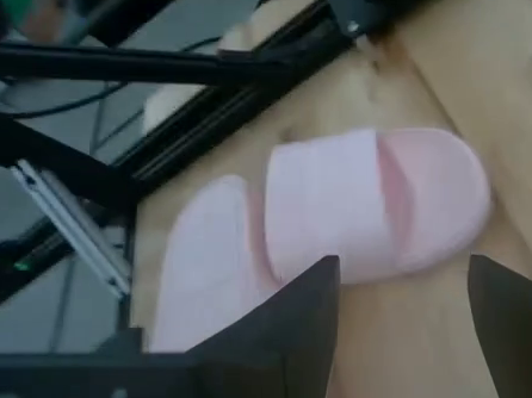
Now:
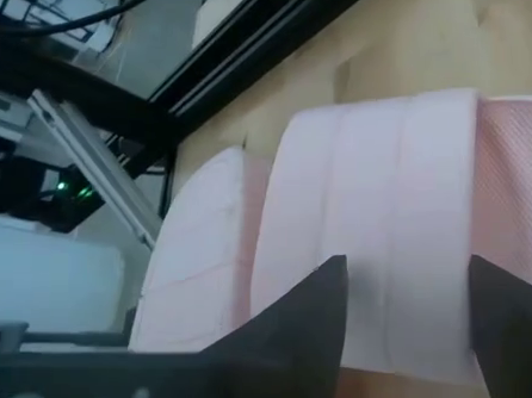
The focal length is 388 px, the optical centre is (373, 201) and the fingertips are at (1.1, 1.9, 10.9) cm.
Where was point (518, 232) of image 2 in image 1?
[406, 201]
